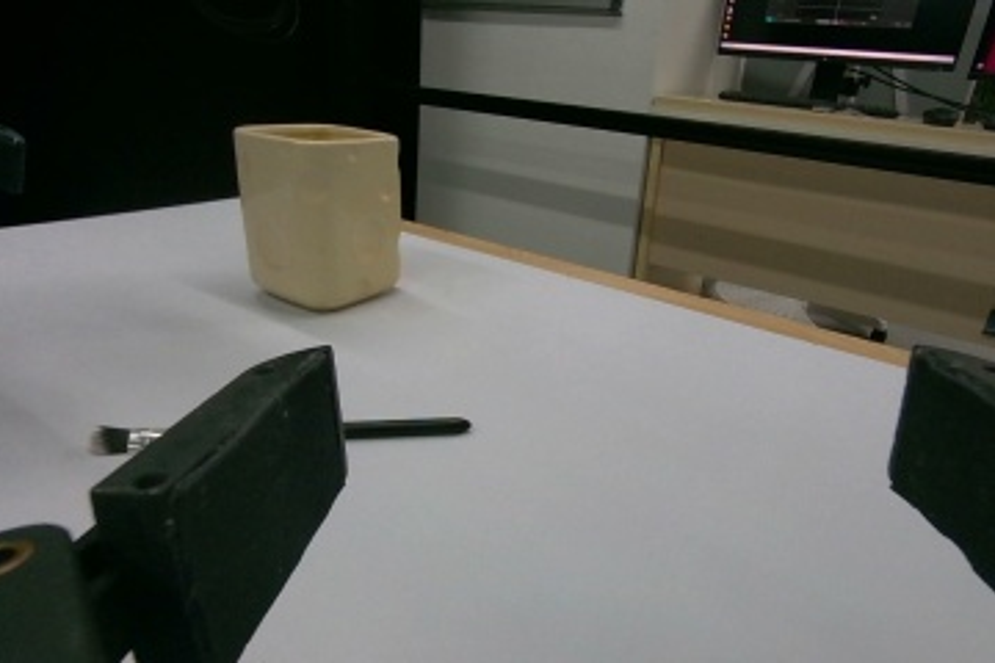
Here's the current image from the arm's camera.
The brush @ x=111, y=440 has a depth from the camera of 24.5 centimeters.
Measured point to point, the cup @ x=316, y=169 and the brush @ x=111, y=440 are 18.0 centimeters apart.
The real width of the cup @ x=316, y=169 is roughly 9.6 centimeters.
